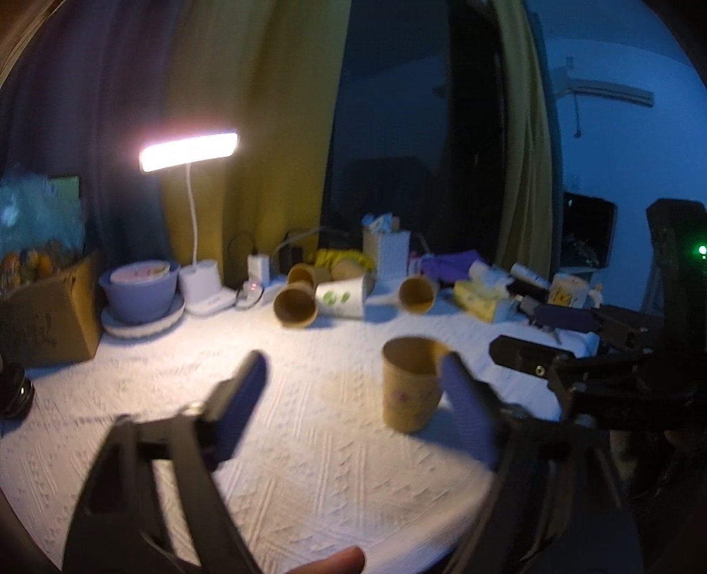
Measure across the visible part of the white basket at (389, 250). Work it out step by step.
Actual size ≈ 11.5 cm
Edges: (364, 253), (408, 254)
Apparent size = √((408 − 364)² + (254 − 253)²) = 44 px
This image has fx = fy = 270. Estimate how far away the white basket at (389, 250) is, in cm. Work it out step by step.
Depth = focal length × actual size / apparent size = 270 × 11.5 / 44 = 70.6 cm
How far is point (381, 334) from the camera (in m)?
0.434
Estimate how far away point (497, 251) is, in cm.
112.2
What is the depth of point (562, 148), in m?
0.863
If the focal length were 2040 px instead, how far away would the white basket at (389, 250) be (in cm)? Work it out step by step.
Depth = focal length × actual size / apparent size = 2040 × 11.5 / 44 = 533.2 cm
